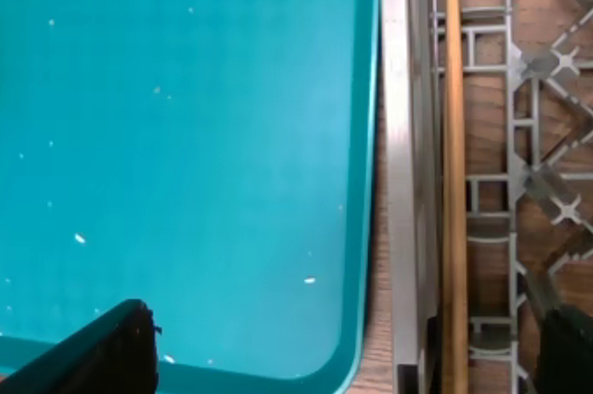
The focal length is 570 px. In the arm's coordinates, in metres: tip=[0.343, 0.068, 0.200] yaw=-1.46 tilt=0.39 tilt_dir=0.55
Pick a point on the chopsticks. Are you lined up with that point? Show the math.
Chopsticks: pixel (456, 162)
Where the gripper would land: (397, 201)
Offset right in the image ~ 0.021 m
Offset up in the image ~ 0.005 m
Image right, in the arm's axes = (cos(yaw), sin(yaw)) = (cos(-1.46), sin(-1.46)) = (0.111, -0.994)
Image up, in the arm's axes = (-sin(yaw), cos(yaw)) = (0.994, 0.111)
Move = offset right * image right + offset up * image up = 0.021 * (0.111, -0.994) + 0.005 * (0.994, 0.111) = (0.007, -0.020) m
Target = tip + move = (0.343, 0.068) + (0.007, -0.020) = (0.350, 0.048) m
Length of the move = sqrt(0.007**2 + (-0.020)**2) = 0.021 m
Lined up (within 0.02 m)? 0.021 >= 0.02, so no
